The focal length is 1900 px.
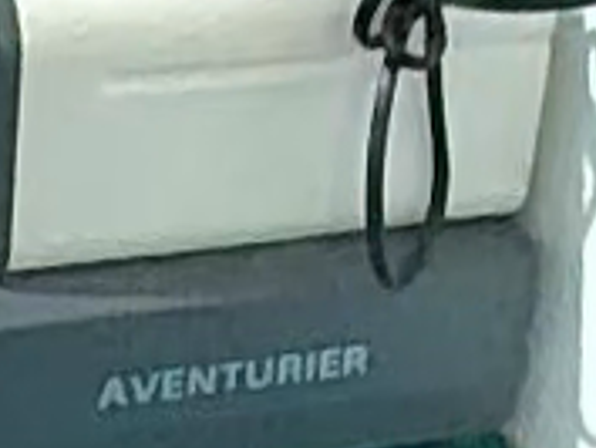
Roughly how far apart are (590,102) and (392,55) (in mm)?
81

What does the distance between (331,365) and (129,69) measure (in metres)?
0.116

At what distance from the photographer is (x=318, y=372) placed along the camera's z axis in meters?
0.598

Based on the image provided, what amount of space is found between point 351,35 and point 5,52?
102 millimetres

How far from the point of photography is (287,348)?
58.7 cm

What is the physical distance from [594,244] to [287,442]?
0.377ft

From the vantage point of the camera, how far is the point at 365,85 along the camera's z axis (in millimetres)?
574

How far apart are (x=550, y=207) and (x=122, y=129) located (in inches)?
5.72

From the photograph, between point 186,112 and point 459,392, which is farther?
point 459,392

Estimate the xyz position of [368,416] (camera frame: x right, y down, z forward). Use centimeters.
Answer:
(2.2, 6.2, 61.7)

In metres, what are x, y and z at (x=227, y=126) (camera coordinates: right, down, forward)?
(-0.021, -0.029, 0.570)

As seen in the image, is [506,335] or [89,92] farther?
[506,335]

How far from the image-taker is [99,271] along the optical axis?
0.576 m

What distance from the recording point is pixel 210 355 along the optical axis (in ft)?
1.888

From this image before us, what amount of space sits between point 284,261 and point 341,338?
1.17 inches

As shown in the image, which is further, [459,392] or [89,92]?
[459,392]

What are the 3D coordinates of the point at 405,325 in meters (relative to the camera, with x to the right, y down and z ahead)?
(0.033, 0.032, 0.602)

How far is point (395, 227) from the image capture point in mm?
623

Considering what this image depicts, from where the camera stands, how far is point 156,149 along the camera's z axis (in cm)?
57.0

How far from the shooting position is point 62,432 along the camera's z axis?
57.4cm

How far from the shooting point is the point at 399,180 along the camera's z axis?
0.600 meters
